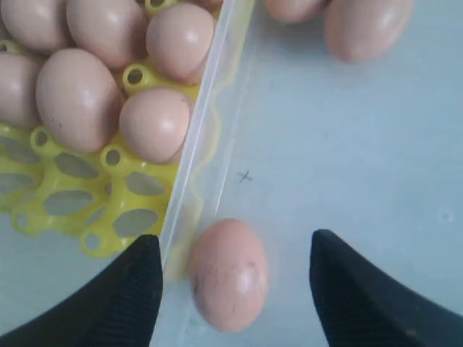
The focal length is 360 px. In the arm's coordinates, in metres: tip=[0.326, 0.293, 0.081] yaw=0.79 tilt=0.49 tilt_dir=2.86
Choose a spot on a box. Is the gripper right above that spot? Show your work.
Box: pixel (210, 108)
Spot straight below the gripper: (270, 226)
Gap right in the picture ≈ -0.028 m
Gap up in the picture ≈ 0.067 m
Picture right, in the arm's axes = (cos(yaw), sin(yaw)) = (cos(0.79), sin(0.79)) = (0.704, 0.710)
Picture up, in the arm's axes = (-sin(yaw), cos(yaw)) = (-0.710, 0.704)
Move = gap right × picture right + gap up × picture up = -0.028 × (0.704, 0.710) + 0.067 × (-0.710, 0.704) = (-0.067, 0.027) m
Target = tip + move = (0.326, 0.293) + (-0.067, 0.027) = (0.259, 0.320) m
Distance to move = √((-0.067)² + 0.027²) = 0.072 m
Lined up (within 0.02 m)? 0.072 ≥ 0.02, so no
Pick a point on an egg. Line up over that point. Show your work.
Egg: pixel (230, 275)
Spot straight below the gripper: (270, 226)
Gap right in the picture ≈ -0.014 m
Gap up in the picture ≈ -0.020 m
Picture right, in the arm's axes = (cos(yaw), sin(yaw)) = (cos(0.79), sin(0.79)) = (0.704, 0.710)
Picture up, in the arm's axes = (-sin(yaw), cos(yaw)) = (-0.710, 0.704)
Move = gap right × picture right + gap up × picture up = -0.014 × (0.704, 0.710) + (-0.020) × (-0.710, 0.704) = (0.004, -0.024) m
Target = tip + move = (0.326, 0.293) + (0.004, -0.024) = (0.330, 0.269) m
Distance to move = √(0.004² + (-0.024)²) = 0.024 m
Lined up already (within 0.02 m)? 0.024 ≥ 0.02, so no
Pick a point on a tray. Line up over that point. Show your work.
Tray: pixel (43, 210)
Spot straight below the gripper: (270, 226)
Gap right in the picture ≈ -0.129 m
Gap up in the picture ≈ 0.009 m
Picture right, in the arm's axes = (cos(yaw), sin(yaw)) = (cos(0.79), sin(0.79)) = (0.704, 0.710)
Picture up, in the arm's axes = (-sin(yaw), cos(yaw)) = (-0.710, 0.704)
Move = gap right × picture right + gap up × picture up = -0.129 × (0.704, 0.710) + 0.009 × (-0.710, 0.704) = (-0.097, -0.085) m
Target = tip + move = (0.326, 0.293) + (-0.097, -0.085) = (0.229, 0.208) m
Distance to move = √((-0.097)² + (-0.085)²) = 0.129 m
Lined up already (within 0.02 m)? 0.129 ≥ 0.02, so no
